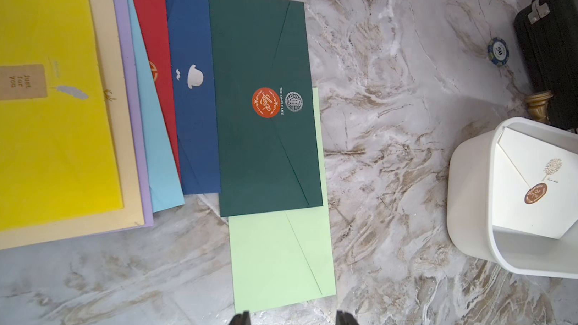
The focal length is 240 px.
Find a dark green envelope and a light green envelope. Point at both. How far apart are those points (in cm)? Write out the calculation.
Dark green envelope: pixel (264, 116), depth ≈ 25.5 cm
Light green envelope: pixel (282, 260), depth ≈ 25.3 cm
Offset across the image ≈ 14.4 cm
Depth offset = 25.5 − 25.3 = 0.2 cm
Straight-line distance = √(offset across the image² + depth offset²) = √(14.4² + 0.2²) = 14.4 cm
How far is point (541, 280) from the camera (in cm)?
35.7
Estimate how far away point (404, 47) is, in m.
0.315
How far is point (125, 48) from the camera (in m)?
0.217
